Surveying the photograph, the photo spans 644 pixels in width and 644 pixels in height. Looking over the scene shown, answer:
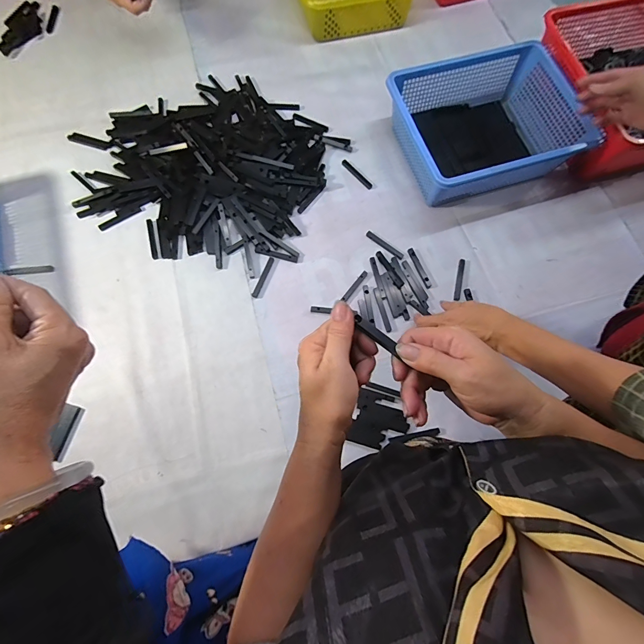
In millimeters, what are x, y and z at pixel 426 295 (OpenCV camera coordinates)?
(175, -44, 571)

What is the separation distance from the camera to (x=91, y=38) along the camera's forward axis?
0.755 metres

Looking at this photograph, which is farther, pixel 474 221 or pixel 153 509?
pixel 474 221

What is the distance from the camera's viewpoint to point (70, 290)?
22.42 inches

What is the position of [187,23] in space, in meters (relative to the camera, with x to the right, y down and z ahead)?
(-0.307, -0.683, 0.778)

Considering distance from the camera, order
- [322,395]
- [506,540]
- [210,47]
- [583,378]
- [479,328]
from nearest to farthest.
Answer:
[506,540] → [322,395] → [583,378] → [479,328] → [210,47]

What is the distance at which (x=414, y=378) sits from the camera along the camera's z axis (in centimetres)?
28.6

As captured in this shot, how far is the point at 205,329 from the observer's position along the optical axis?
0.552 metres

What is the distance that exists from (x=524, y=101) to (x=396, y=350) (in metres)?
0.679

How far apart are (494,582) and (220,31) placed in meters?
1.045

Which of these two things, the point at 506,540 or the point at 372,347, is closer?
the point at 506,540

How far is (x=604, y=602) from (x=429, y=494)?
0.331 ft

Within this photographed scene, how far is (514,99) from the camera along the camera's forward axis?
679mm

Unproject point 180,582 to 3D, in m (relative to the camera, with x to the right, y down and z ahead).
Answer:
(-0.152, 0.280, 0.365)

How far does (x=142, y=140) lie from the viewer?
648mm

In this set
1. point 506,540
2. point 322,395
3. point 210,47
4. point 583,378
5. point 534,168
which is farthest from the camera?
point 210,47

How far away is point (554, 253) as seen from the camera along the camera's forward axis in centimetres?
60.8

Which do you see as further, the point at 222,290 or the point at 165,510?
the point at 222,290

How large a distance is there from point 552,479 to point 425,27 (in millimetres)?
960

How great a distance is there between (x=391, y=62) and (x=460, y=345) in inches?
29.44

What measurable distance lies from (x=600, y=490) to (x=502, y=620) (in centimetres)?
9.8

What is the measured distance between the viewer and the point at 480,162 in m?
0.648

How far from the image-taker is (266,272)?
0.583m
